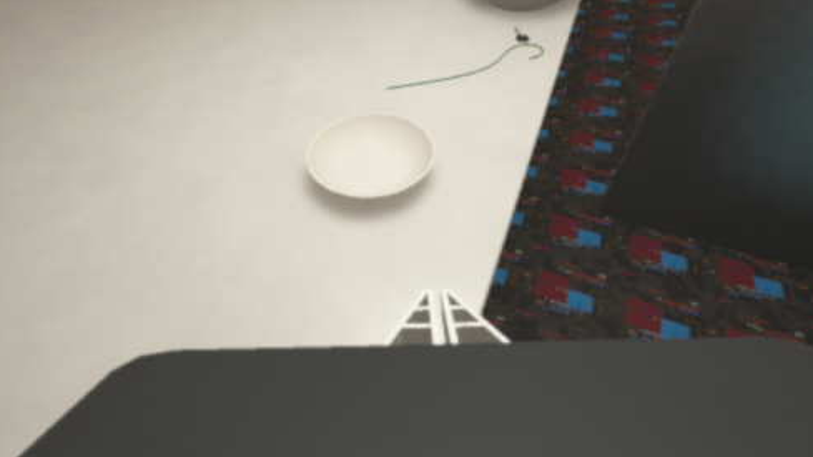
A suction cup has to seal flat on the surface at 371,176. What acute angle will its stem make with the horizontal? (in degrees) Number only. 90
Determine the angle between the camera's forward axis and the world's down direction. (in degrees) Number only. 39
